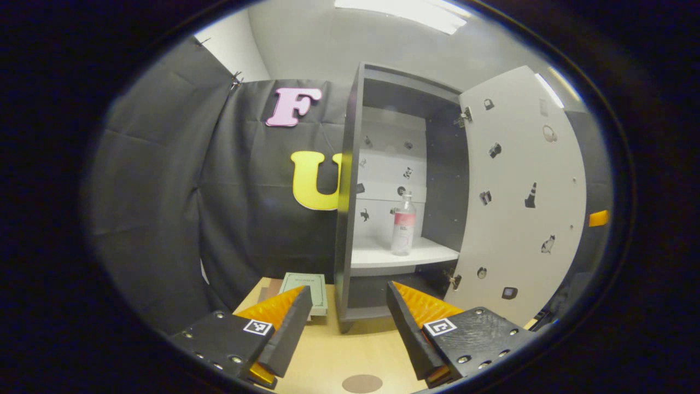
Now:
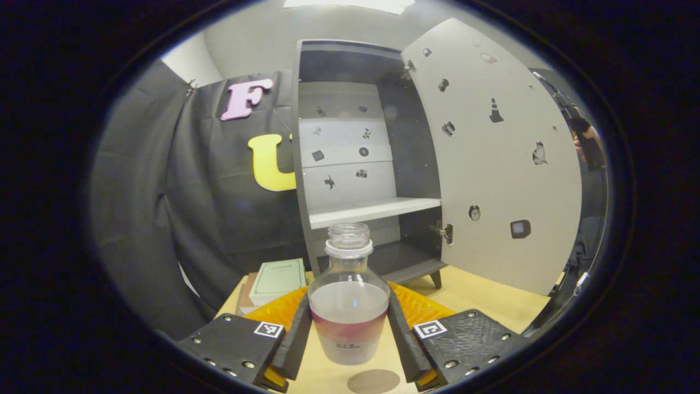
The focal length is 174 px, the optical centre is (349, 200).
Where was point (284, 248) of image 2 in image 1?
[306, 261]
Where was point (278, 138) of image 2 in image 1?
[321, 157]
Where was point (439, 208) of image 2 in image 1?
[456, 260]
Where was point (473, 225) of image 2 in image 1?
[477, 281]
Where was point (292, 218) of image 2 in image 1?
[322, 237]
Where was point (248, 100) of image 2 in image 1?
[295, 109]
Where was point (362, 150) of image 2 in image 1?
[400, 189]
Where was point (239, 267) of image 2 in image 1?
[259, 269]
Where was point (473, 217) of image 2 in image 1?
[480, 276]
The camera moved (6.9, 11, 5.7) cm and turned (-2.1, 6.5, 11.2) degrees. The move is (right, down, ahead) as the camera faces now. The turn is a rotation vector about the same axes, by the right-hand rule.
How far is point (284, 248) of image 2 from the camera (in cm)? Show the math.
Match in image 1: (306, 261)
Lens distortion: too large to triangulate
Depth by eye ≈ 76.6 cm
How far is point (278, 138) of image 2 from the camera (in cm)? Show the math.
Match in image 1: (321, 157)
Lens distortion: too large to triangulate
Depth by eye ≈ 75.9 cm
